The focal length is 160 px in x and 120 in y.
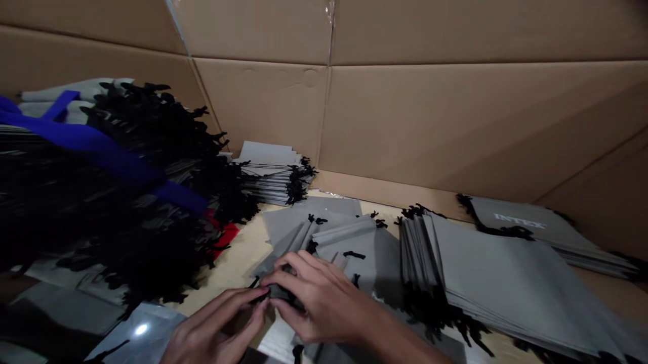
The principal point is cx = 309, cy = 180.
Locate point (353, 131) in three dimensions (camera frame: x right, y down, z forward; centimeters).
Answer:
(15.8, -23.2, 56.7)

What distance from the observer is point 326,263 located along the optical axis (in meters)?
0.261

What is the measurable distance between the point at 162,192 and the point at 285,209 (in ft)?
0.949

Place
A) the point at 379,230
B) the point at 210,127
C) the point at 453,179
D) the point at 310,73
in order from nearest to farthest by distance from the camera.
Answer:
1. the point at 379,230
2. the point at 310,73
3. the point at 210,127
4. the point at 453,179

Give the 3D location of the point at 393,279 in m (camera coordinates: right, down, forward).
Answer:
(0.156, 0.244, 0.293)

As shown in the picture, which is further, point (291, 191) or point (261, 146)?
point (261, 146)

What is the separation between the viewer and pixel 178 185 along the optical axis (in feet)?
0.796

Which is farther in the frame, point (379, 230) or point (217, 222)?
point (379, 230)

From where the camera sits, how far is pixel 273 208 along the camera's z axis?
1.528 ft

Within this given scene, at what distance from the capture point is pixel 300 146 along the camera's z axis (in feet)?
2.031

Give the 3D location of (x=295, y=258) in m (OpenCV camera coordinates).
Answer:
(-0.021, 0.158, 0.240)

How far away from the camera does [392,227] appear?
409mm

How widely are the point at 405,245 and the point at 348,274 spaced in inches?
5.38

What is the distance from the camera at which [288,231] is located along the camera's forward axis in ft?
1.243

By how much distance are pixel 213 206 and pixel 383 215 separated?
426mm

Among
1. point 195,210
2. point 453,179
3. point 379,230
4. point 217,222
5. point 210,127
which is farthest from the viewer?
point 453,179

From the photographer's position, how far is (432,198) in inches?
20.91

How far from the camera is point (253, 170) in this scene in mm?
438

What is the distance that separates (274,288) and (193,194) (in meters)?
0.244

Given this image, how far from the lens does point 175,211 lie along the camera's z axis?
0.244m

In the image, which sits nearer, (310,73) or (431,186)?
(310,73)

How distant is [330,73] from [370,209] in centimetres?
53.4

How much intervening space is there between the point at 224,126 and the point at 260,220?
0.429m
